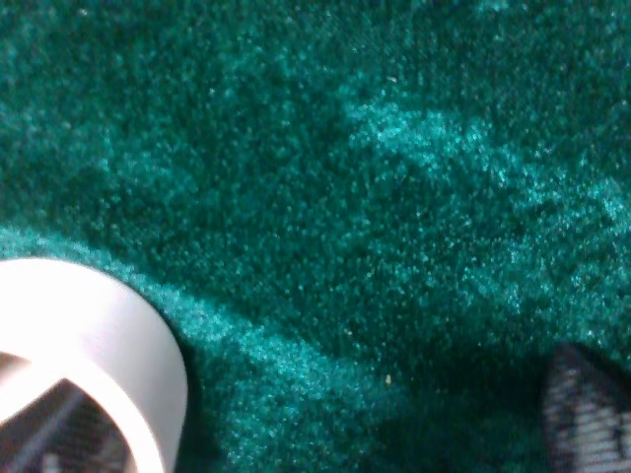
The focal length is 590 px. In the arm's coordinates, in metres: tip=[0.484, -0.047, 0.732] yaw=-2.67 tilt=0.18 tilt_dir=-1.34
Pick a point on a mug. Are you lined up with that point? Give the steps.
Mug: pixel (100, 326)
Where the gripper would land: (333, 375)
Error right in the picture: about -0.039 m
Error up in the picture: about 0.022 m
Picture right, in the arm's axes = (cos(yaw), sin(yaw)) = (cos(-2.67), sin(-2.67)) = (-0.891, -0.454)
Picture up, in the arm's axes = (-sin(yaw), cos(yaw)) = (0.454, -0.891)
Move = error right * picture right + error up * picture up = -0.039 * (-0.891, -0.454) + 0.022 * (0.454, -0.891) = (0.045, -0.002) m
New position = tip + move = (0.484, -0.047) + (0.045, -0.002) = (0.529, -0.049) m
Length of the move = sqrt(0.045^2 + (-0.002)^2) = 0.045 m
Lined up (within 0.02 m)? 0.045 >= 0.02, so no
